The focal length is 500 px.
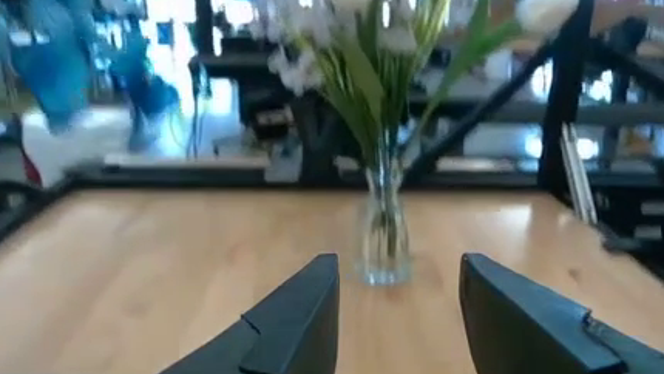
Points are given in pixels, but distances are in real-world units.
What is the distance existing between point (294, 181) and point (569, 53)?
0.444 m

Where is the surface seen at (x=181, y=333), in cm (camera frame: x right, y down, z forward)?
(-12.6, 12.3, 42.4)

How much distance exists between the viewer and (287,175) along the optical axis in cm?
77.8

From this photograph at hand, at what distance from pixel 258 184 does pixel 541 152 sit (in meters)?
0.443

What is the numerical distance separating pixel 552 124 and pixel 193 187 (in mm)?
554

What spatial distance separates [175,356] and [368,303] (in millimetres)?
176

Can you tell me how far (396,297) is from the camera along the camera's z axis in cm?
47.9

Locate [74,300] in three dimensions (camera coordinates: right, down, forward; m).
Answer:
(-0.238, 0.105, 0.470)

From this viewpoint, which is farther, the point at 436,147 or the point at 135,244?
the point at 436,147

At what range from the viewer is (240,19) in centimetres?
127.9

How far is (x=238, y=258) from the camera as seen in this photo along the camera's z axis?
0.555m

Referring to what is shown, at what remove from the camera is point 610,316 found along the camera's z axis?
45.1 centimetres

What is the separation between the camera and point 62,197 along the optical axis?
28.41 inches

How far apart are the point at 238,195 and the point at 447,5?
0.445 meters

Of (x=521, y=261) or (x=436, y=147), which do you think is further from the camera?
(x=436, y=147)

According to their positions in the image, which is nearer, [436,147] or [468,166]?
[436,147]

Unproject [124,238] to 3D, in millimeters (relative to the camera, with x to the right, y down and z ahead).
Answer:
(-245, 61, 600)

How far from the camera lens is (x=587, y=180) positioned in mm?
781

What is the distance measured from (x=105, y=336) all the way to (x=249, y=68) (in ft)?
3.023

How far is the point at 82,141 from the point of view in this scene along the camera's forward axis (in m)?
2.303

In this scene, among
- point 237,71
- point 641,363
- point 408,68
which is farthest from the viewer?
point 237,71

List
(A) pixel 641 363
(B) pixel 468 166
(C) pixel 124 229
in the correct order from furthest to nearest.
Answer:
(B) pixel 468 166 → (C) pixel 124 229 → (A) pixel 641 363

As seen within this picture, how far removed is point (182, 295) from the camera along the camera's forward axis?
1.576 feet
